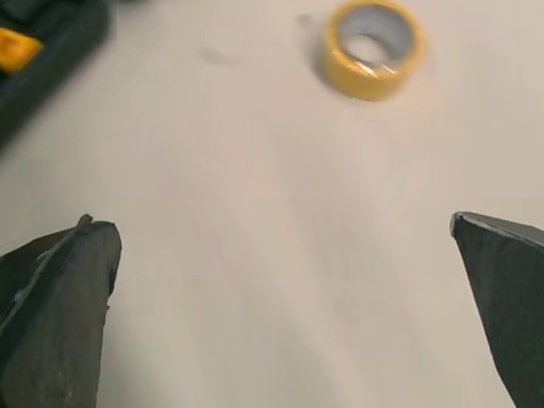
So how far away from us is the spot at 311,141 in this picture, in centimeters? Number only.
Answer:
20.3
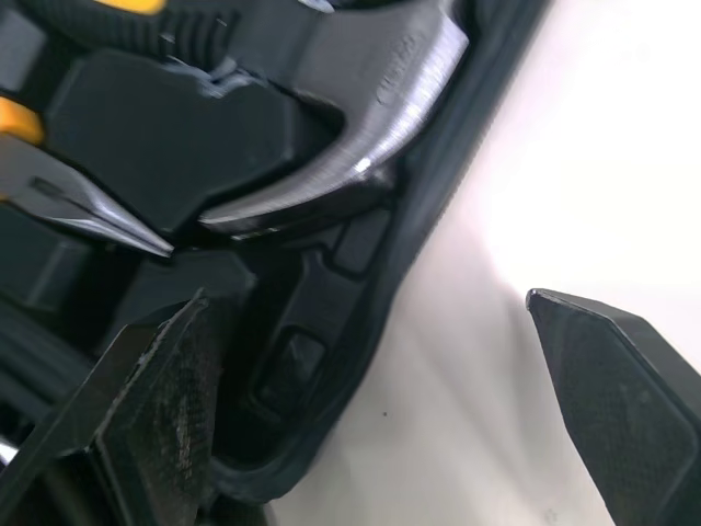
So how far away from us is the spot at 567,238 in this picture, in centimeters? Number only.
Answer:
10.5
